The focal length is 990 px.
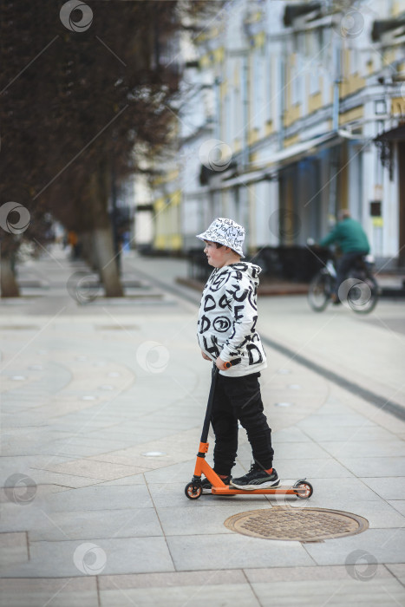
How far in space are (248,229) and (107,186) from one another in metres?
15.2

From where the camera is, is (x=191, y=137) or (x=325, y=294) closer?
(x=325, y=294)

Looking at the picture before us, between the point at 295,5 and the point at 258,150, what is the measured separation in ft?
35.8

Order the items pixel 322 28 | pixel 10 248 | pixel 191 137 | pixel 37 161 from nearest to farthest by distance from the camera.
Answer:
pixel 37 161
pixel 10 248
pixel 322 28
pixel 191 137

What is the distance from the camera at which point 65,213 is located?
120ft

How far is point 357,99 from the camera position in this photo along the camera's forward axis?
23875 millimetres

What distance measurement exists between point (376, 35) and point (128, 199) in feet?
79.6

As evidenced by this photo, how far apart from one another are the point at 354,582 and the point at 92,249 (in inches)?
1232

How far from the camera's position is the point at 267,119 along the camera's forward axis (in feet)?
114

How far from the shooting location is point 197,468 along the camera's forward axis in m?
5.61

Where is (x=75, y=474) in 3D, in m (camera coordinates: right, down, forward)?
(-0.79, 1.06, 6.16)

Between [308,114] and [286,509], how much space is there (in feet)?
80.9

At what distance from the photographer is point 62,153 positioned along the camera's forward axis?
16688mm

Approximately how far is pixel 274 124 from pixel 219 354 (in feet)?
95.6

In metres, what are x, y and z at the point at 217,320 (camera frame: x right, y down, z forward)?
(0.08, 0.09, 5.58)

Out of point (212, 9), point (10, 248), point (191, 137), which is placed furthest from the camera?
point (191, 137)

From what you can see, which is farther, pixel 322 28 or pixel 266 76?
pixel 266 76

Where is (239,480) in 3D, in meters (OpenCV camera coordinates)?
(0.21, 1.02, 5.69)

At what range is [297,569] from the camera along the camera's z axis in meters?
4.42

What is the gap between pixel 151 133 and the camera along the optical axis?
19.0m

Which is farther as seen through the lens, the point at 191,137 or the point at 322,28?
the point at 191,137

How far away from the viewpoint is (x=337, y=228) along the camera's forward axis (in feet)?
56.0

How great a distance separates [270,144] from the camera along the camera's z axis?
34.3m
